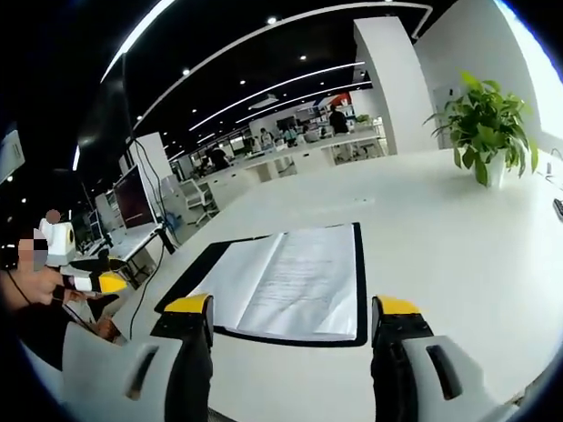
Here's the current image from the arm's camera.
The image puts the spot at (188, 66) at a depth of 7.1ft.
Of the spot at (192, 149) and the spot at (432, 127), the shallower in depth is the spot at (432, 127).
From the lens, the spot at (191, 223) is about 11.3ft away.
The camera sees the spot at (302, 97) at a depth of 17.7ft.
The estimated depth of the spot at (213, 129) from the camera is 17.5ft.
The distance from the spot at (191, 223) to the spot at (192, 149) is 10.1ft.
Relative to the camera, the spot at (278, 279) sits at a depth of 1.1ft.
